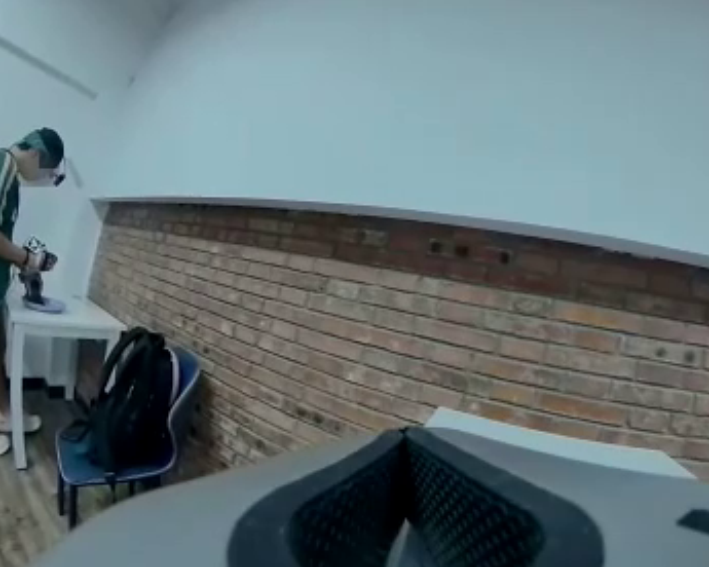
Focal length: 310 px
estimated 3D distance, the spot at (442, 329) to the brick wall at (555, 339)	11.8 in.
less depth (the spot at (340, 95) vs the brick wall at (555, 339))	The brick wall at (555, 339).
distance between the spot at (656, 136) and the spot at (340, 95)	36.4 in.
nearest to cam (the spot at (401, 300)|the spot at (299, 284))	The spot at (401, 300).
